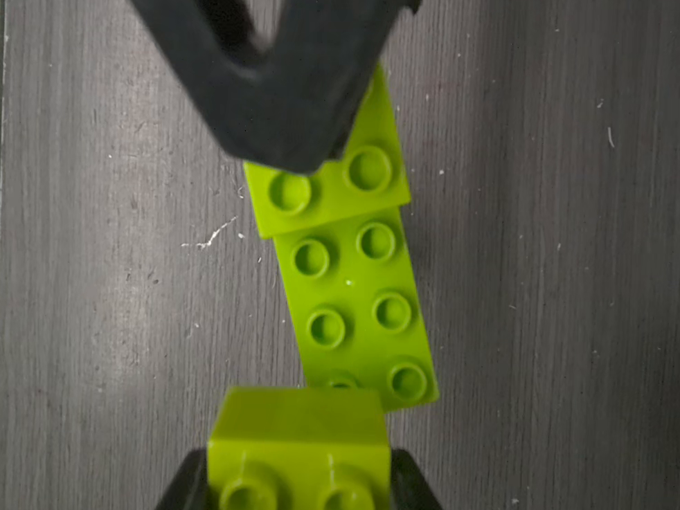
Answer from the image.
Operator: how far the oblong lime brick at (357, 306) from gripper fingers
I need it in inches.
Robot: It measures 1.3 inches.
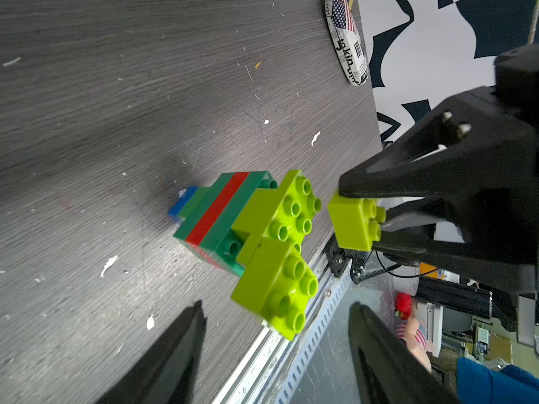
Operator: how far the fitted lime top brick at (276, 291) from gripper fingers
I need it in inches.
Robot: It measures 0.4 inches.
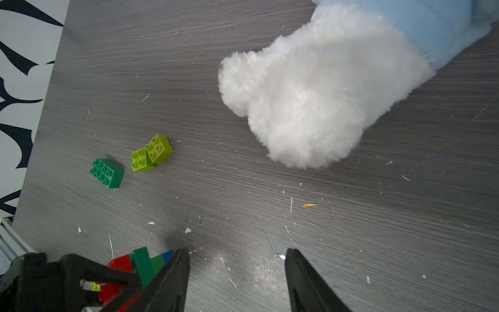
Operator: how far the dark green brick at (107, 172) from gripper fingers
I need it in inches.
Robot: It measures 13.0 inches.
